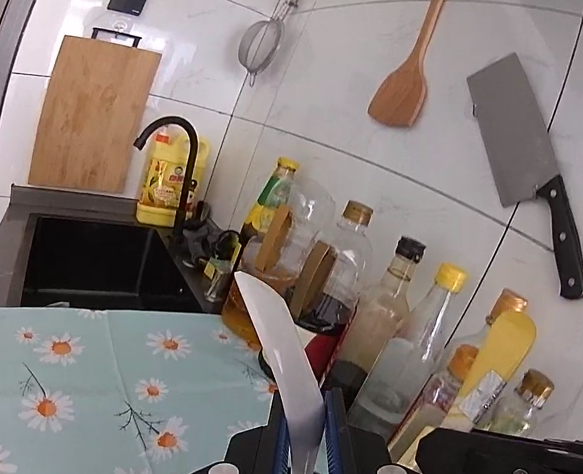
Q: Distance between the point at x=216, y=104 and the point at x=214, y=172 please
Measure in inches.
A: 7.4
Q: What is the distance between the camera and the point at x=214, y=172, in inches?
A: 40.5
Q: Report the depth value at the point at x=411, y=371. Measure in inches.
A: 15.5
